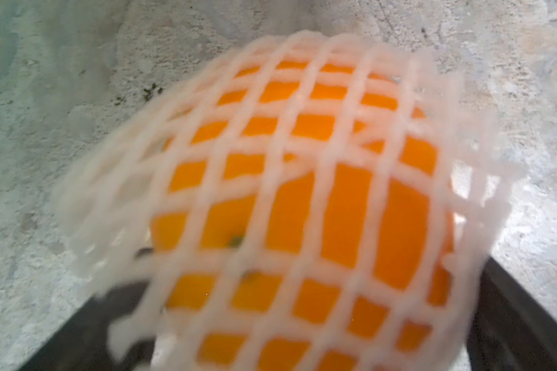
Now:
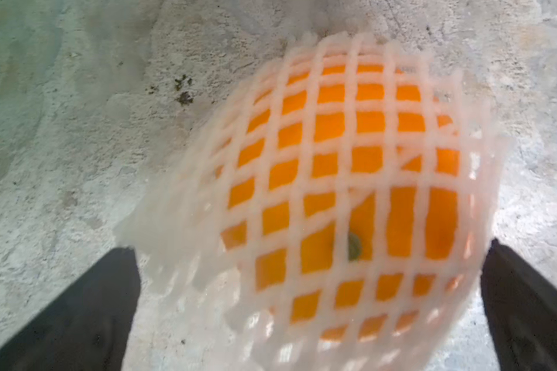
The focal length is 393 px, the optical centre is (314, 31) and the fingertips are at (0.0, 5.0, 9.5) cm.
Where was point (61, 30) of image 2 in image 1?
[15, 35]
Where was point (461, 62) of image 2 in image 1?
[460, 67]
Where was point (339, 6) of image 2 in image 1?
[325, 6]
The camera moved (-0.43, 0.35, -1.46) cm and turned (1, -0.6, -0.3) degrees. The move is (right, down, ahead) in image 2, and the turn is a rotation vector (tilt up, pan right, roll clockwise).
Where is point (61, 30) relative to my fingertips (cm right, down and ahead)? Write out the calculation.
Match in image 1: (15, 35)
Lens distortion: small
With the camera's turn undone = (15, 35) rotated by (-1, 0.6, 0.3) degrees = (21, 40)
Parallax in x = 21 - 61 = -40 px
Pixels from centre = 21 - 314 = -293 px
Depth = (focal length * move right - pixels from centre * move ahead) / parallax = (393 * (-0.43) - (-293) * (-1.46)) / (-40) = (-168.99 - 427.78) / (-40) = -596.77 / (-40) = 14.9 cm
Right of the camera = (x - centre x) * depth / focal length = (61 - 314) * 14.9 / 393 = -9.6 cm
Down from the camera = (y - centre y) * depth / focal length = (30 - 31) * 14.9 / 393 = 0.0 cm
From the fingertips = (right, down, depth) - fingertips = (-9.6, 0.0, 14.9) - (0.0, 5.0, 9.5) = (-9.6, -5.0, 5.4) cm
Between the fingers? no
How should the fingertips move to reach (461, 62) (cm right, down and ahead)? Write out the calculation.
Match in image 1: (460, 67)
Lens distortion: small
With the camera's turn undone = (460, 67) rotated by (-1, 0.6, 0.3) degrees = (465, 75)
Parallax in y = 75 - 62 = 13 px
Pixels from centre = 75 - 31 = 44 px
Depth = (focal length * move down - pixels from centre * move ahead) / parallax = (393 * 0.35 - 44 * (-1.46)) / 13 = (137.55 - (-64.24)) / 13 = 201.79 / 13 = 15.5 cm
Right of the camera = (x - centre x) * depth / focal length = (461 - 314) * 15.5 / 393 = 5.8 cm
Down from the camera = (y - centre y) * depth / focal length = (62 - 31) * 15.5 / 393 = 1.2 cm
From the fingertips = (right, down, depth) - fingertips = (5.8, 1.2, 15.5) - (0.0, 5.0, 9.5) = (5.8, -3.8, 6.0) cm
Between the fingers? no
